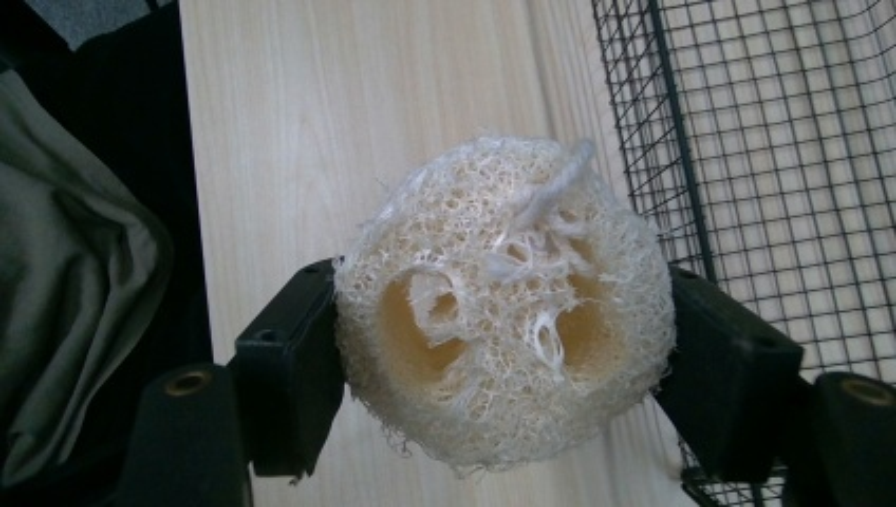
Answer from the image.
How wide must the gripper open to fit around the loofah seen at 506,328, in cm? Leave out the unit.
5.4
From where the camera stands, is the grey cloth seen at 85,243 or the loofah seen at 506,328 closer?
loofah
